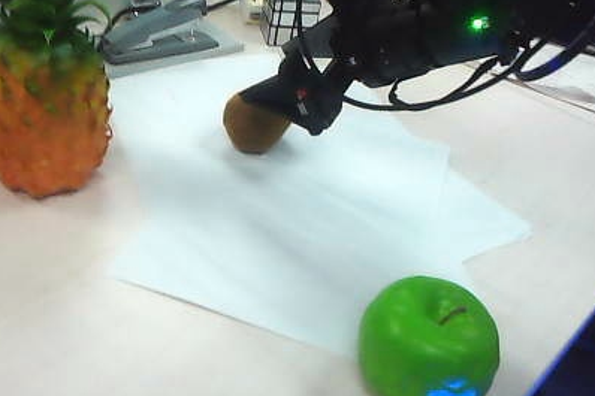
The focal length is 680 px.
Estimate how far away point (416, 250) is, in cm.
52.9
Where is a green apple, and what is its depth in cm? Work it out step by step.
Position in the image: (426, 347)
Opposite edges: (358, 350), (500, 350)
Span in the image = 500 - 358 = 142 px
Physical span ≈ 7.8 cm
Distance from the camera = focal length × physical span / span in the image = 680 × 7.8 / 142 = 37.4 cm
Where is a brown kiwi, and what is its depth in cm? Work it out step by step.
Position in the image: (251, 124)
Opposite edges: (223, 112), (277, 143)
Span in the image = √((277 - 223)² + (143 - 112)²) = 62 px
Physical span ≈ 5.6 cm
Distance from the camera = focal length × physical span / span in the image = 680 × 5.6 / 62 = 61.4 cm
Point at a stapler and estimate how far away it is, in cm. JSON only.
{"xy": [162, 26], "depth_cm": 73.0}
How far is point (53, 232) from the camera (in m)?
0.490
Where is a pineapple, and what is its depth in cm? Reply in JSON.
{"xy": [38, 100], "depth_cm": 46.8}
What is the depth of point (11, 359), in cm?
39.6
